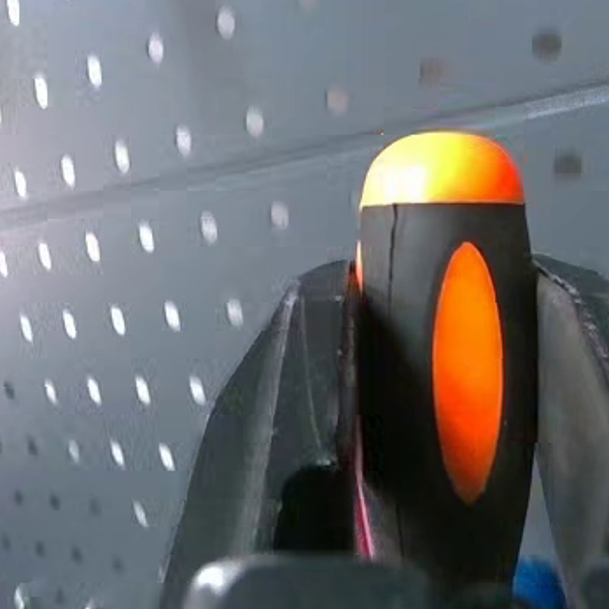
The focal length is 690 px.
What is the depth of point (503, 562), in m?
0.09
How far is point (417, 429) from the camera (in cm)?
8.4
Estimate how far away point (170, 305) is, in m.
0.19
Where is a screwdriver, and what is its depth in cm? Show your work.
Pixel: (445, 343)
Edges: (444, 583), (448, 133)
Size in the image = √((448 - 444)² + (583 - 133)²) = 450 px
Physical size ≈ 5.7 cm
Distance = focal length × physical size / size in the image = 690 × 5.7 / 450 = 8.7 cm
